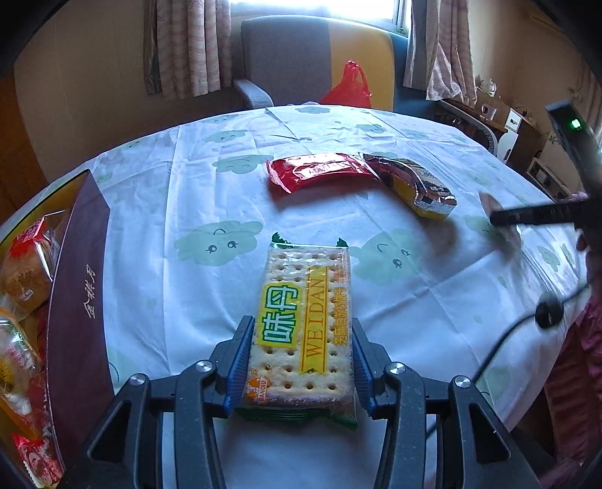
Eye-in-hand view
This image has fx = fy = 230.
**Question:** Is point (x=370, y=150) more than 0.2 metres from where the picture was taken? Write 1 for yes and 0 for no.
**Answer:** 1

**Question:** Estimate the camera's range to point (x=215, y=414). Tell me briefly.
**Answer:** Somewhere near 0.062 metres.

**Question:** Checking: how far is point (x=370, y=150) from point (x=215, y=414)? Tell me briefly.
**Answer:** approx 0.324 metres

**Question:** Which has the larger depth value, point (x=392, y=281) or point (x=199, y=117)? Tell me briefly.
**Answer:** My answer is point (x=199, y=117).

